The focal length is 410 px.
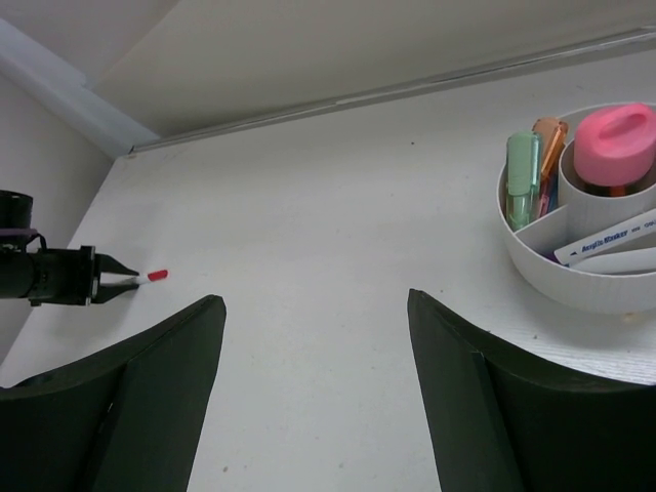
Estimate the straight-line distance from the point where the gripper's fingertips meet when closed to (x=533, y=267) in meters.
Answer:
0.22

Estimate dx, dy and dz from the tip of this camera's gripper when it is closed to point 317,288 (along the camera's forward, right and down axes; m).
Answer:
(0.316, -0.009, 0.026)

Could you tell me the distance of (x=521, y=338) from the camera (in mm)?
344

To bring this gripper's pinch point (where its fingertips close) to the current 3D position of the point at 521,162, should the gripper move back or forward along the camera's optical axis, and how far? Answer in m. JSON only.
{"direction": "forward", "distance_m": 0.156}

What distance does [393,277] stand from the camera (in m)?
0.43

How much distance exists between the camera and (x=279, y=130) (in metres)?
0.65

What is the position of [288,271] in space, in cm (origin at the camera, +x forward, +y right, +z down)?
(49.7, -5.1, 2.7)

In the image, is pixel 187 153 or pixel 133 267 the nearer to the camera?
pixel 133 267

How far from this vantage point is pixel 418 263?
0.42 metres

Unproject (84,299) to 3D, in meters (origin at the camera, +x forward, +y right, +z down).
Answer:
(0.522, -0.319, 0.066)

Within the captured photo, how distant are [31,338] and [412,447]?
0.66 m

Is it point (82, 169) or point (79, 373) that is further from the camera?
point (82, 169)

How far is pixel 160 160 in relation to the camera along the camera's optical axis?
0.78m

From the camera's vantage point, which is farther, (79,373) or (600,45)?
(600,45)

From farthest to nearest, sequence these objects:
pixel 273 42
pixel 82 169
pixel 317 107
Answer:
pixel 82 169 → pixel 317 107 → pixel 273 42

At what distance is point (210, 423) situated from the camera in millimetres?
440

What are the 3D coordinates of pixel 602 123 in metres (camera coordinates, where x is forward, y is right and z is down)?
(0.235, 0.160, -0.074)

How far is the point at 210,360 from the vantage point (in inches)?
5.16

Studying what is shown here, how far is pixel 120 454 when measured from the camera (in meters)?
0.08

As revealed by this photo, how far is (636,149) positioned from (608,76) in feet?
0.89

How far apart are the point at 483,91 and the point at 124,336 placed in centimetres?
58.4

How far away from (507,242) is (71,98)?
0.89 metres

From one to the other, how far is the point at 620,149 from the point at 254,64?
551mm

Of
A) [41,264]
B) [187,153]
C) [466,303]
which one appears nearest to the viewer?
[466,303]

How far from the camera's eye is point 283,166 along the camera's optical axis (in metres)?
0.60

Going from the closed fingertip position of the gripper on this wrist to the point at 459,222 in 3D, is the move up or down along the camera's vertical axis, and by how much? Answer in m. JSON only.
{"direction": "up", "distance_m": 0.046}

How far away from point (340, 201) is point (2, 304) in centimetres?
66.8
